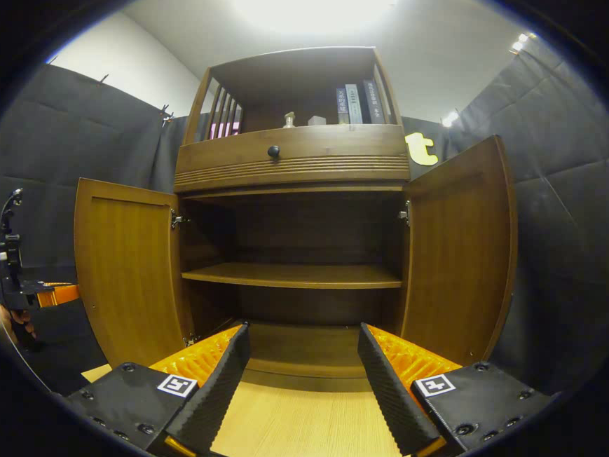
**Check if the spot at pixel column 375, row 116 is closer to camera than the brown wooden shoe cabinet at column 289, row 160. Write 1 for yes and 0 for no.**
0

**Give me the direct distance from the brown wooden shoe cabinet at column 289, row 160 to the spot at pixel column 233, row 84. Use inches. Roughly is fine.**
It comes to 24 in.

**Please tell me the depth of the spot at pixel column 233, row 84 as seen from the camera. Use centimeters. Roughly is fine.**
I'd estimate 70 cm.

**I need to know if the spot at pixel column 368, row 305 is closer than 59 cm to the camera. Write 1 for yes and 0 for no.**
0

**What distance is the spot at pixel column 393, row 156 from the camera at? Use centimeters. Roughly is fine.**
About 42 cm from the camera.

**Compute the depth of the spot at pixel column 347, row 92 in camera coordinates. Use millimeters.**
Approximately 602 mm.

